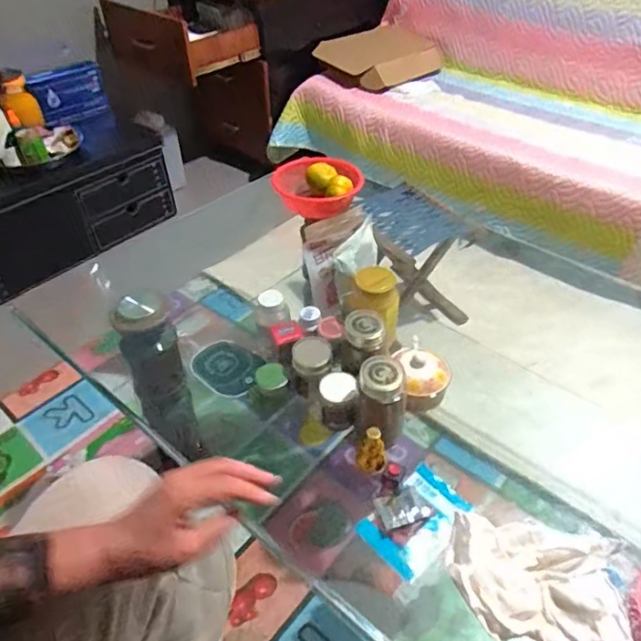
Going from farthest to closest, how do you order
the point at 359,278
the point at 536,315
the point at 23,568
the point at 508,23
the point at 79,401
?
the point at 508,23 > the point at 536,315 > the point at 79,401 > the point at 359,278 > the point at 23,568

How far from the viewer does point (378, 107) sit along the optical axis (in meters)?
1.646

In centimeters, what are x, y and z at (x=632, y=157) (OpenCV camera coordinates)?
(82.4, -43.1, 136.7)

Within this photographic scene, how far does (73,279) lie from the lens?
1661mm

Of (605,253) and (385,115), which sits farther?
(385,115)

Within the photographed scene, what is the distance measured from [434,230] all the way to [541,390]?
17.62 inches

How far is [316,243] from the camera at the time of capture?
3.315ft

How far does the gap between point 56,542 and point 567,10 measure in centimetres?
177.5

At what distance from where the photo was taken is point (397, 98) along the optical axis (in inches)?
65.13

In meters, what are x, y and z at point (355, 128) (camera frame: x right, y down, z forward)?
(0.109, -0.600, 1.639)

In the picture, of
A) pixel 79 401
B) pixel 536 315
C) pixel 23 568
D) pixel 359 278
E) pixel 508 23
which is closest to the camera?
pixel 23 568

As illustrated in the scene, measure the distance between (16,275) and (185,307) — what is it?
22.16 inches

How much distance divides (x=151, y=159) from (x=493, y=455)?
127.2cm

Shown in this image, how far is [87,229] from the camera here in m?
1.625

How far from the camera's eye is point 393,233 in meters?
1.218

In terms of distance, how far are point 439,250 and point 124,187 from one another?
3.194 feet

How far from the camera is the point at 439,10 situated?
5.785 feet

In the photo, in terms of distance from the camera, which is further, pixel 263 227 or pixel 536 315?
pixel 263 227

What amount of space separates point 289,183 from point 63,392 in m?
0.729

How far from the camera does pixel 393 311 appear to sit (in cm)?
94.9

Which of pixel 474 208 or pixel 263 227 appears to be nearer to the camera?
pixel 474 208

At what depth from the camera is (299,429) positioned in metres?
1.159

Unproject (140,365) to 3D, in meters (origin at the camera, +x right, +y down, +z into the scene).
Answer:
(-0.283, 0.070, 0.858)
